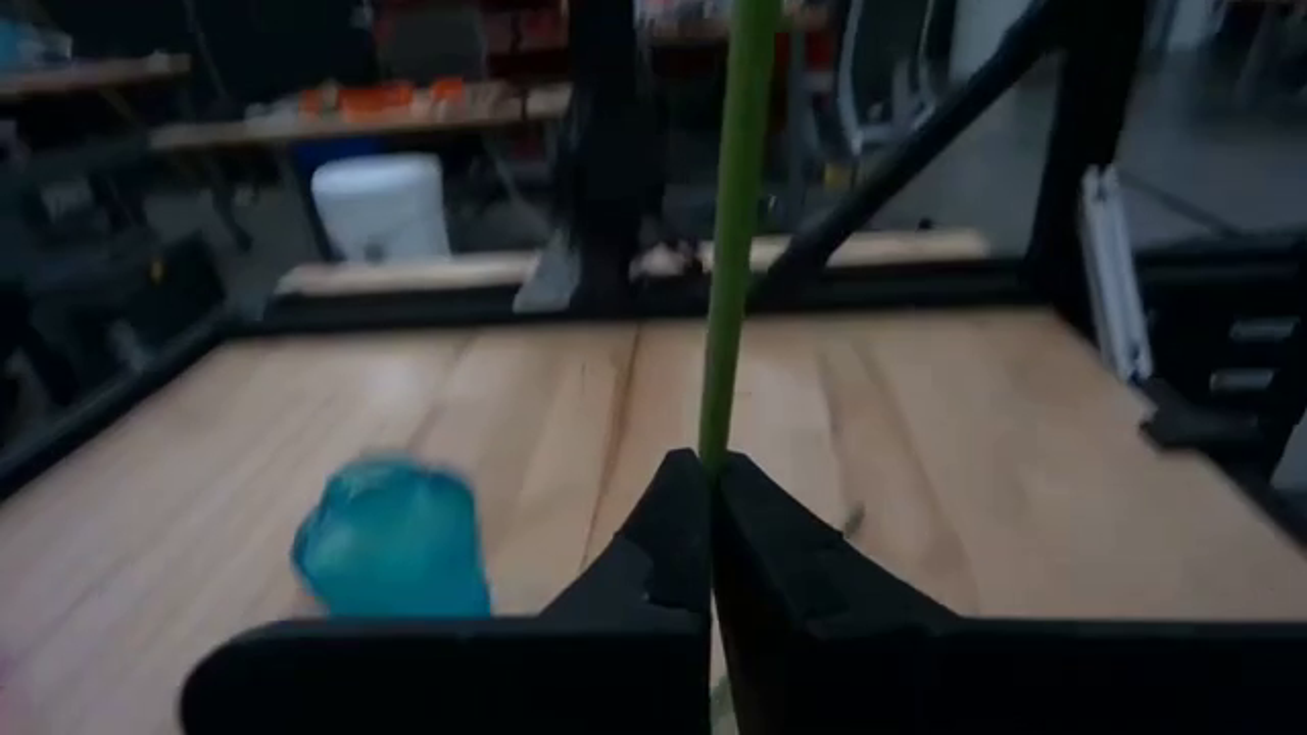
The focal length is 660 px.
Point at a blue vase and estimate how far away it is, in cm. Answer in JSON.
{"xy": [389, 540], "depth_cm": 24.4}
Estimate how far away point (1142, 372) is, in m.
0.43
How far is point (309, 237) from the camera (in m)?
3.48
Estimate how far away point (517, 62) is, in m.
3.20
